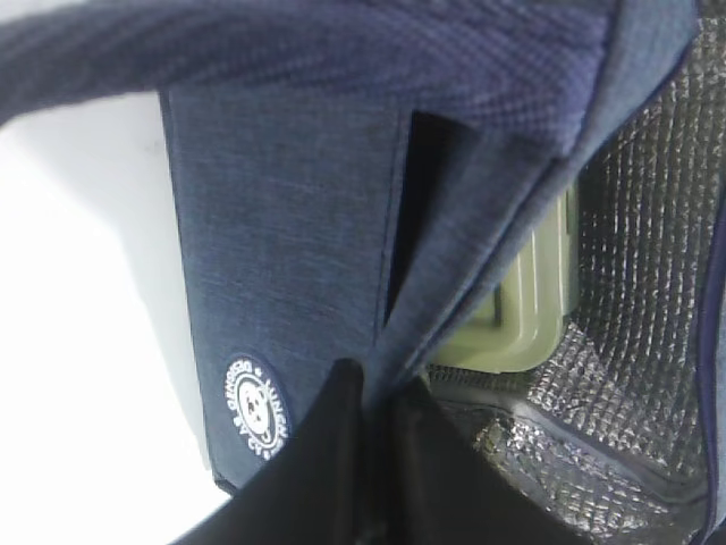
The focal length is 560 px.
> Range to the spot at pixel (x=210, y=470)? Use centimetres. Reply in plain English.
The spot at pixel (x=210, y=470) has a depth from the camera of 25.0cm.
> Range to the spot at pixel (x=428, y=461)? Use centimetres. Reply in plain English.
The spot at pixel (x=428, y=461) has a depth from the camera of 7.9cm.
> Range to the spot at pixel (x=376, y=412)? Use centimetres. Reply in plain English.
The spot at pixel (x=376, y=412) has a depth from the camera of 10.0cm.
> Range to the spot at pixel (x=149, y=164)? Use centimetres. Reply in plain English.
The spot at pixel (x=149, y=164) has a depth from the camera of 20.7cm.
> Range to the spot at pixel (x=487, y=407)? Use centimetres. Reply in plain English.
The spot at pixel (x=487, y=407) has a depth from the camera of 27.3cm.
> Range to the spot at pixel (x=158, y=336)? Use centimetres. Reply in plain English.
The spot at pixel (x=158, y=336) has a depth from the camera of 22.1cm.
> Along the viewing direction, how far away is the spot at pixel (x=20, y=377)? Use centimetres. Reply in plain English.
The camera is separated from the spot at pixel (x=20, y=377) by 19.2cm.
> Calculate the distance from the spot at pixel (x=210, y=470) to the spot at pixel (x=149, y=164). Use centimetres. Reply in plain English.
Measured in 3D, the distance from the spot at pixel (x=210, y=470) to the spot at pixel (x=149, y=164) is 13.7cm.
